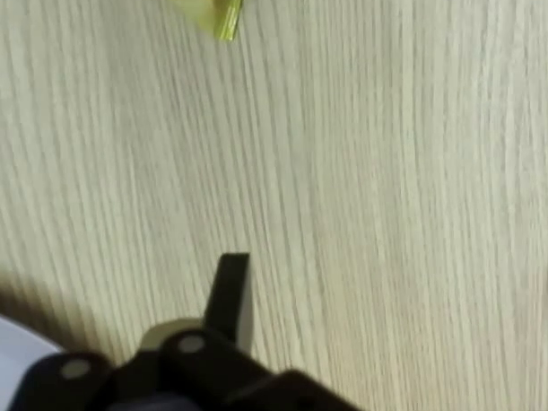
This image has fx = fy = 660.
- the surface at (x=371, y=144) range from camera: 26.8 centimetres.
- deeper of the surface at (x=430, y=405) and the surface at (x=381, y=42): The surface at (x=430, y=405).
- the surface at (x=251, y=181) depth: 27.6 centimetres.
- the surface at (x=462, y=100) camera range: 25.9 centimetres.
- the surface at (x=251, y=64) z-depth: 25.8 centimetres.
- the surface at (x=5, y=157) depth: 27.8 centimetres.
